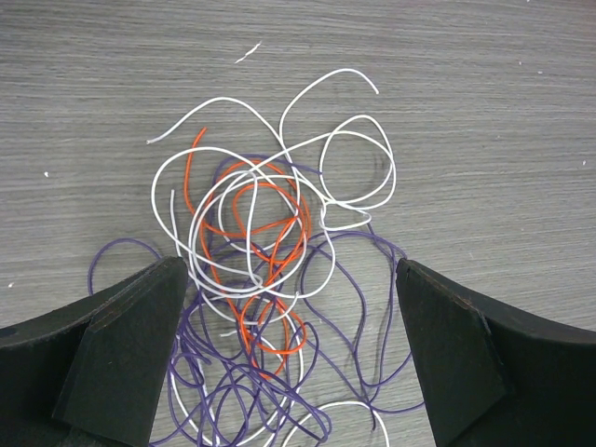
Q: The spot at pixel (x=401, y=40) and the spot at pixel (x=77, y=55): which of them is farther from the lens?
A: The spot at pixel (x=401, y=40).
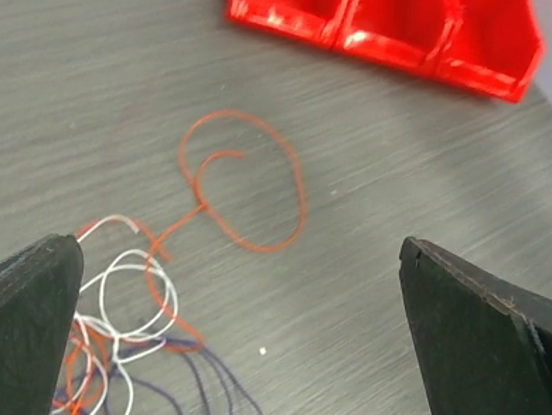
Q: The spot at pixel (x=392, y=26) and the spot at pixel (x=269, y=208): which of them is farther from the lens?
A: The spot at pixel (x=392, y=26).
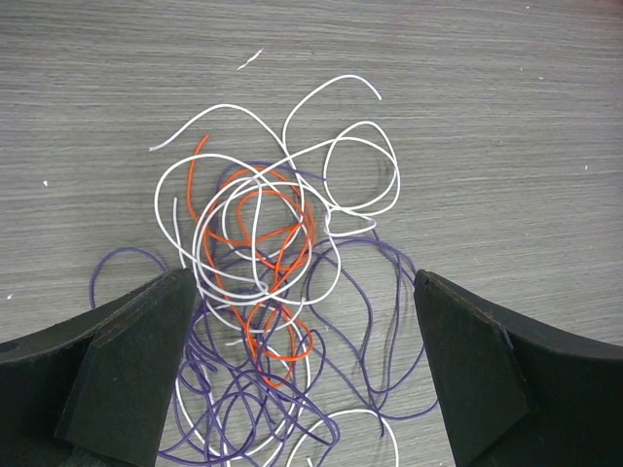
Q: The spot at pixel (x=348, y=317) and the spot at pixel (x=46, y=244): which of them is farther from the lens?
A: The spot at pixel (x=348, y=317).
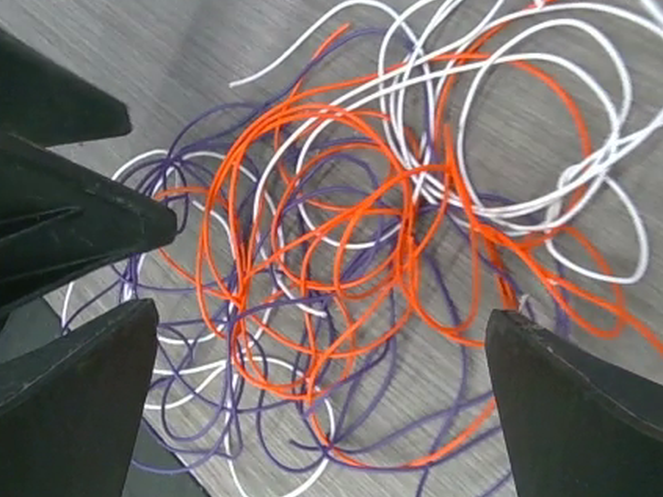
Q: The spot at pixel (x=36, y=181) and the spot at pixel (x=267, y=323): which of them is farther from the lens?
A: The spot at pixel (x=267, y=323).
